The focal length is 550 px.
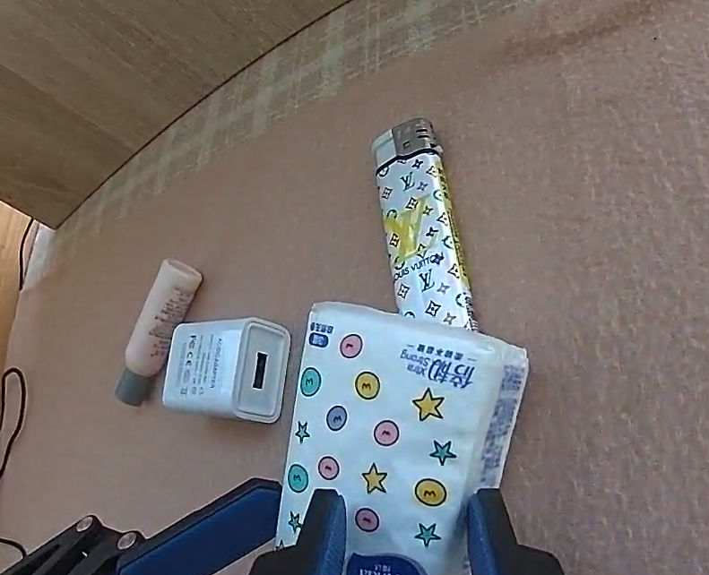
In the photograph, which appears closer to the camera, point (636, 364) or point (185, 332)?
point (636, 364)

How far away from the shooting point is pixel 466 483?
114 mm

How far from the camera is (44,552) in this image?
14.1 cm

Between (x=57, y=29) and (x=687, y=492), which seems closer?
(x=687, y=492)

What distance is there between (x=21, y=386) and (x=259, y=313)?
34.5cm

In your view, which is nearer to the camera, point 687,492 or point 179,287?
point 687,492

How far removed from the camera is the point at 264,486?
0.141 meters

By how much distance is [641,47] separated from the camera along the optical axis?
143mm

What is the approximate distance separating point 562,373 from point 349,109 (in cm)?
14.5

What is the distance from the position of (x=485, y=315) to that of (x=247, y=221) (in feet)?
0.434

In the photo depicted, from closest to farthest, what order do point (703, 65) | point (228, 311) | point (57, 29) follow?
point (703, 65) → point (228, 311) → point (57, 29)

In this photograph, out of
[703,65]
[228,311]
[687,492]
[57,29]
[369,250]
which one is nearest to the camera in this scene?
[687,492]

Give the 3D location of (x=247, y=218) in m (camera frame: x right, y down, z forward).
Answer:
(-0.048, -0.032, 0.247)

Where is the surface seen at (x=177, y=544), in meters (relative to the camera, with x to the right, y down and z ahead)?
(-0.049, 0.066, 0.131)

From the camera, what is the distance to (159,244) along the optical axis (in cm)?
30.4

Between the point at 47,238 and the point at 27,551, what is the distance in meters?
0.299

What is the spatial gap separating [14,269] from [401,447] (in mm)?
557

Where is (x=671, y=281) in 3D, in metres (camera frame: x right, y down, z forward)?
(0.076, -0.003, 0.119)

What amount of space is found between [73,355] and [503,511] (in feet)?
1.111

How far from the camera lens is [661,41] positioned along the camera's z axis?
139 mm

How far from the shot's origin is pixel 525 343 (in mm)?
140

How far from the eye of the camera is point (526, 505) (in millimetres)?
125

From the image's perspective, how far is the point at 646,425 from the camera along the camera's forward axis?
112 mm
